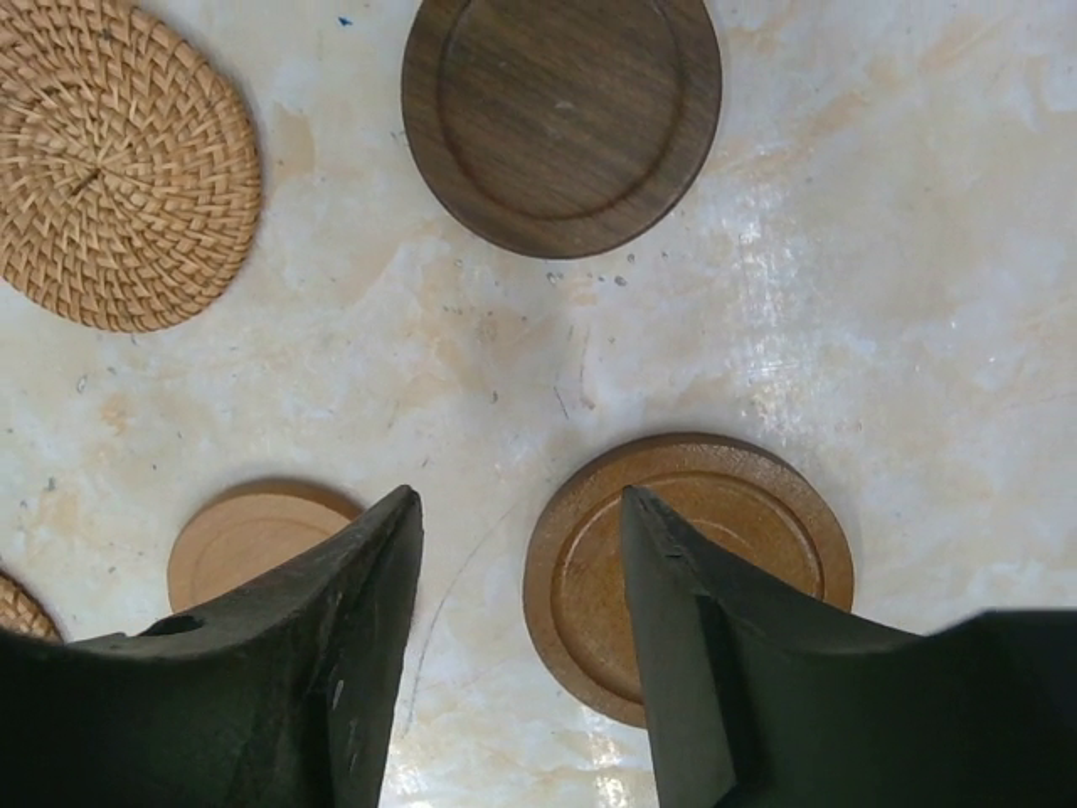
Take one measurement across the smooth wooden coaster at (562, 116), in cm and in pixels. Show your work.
Real span ≈ 8.7 cm
Edges: (406, 129), (714, 129)
Span in the image = 714 − 406 = 308 px
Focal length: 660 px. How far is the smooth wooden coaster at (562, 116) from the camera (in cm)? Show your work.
Depth = focal length × real span / span in the image = 660 × 8.7 / 308 = 18.6 cm
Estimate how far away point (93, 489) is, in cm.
23.6
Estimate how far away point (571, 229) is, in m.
0.192
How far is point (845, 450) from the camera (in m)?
0.213
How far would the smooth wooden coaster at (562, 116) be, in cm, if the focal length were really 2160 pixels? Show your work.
Depth = focal length × real span / span in the image = 2160 × 8.7 / 308 = 61.0 cm
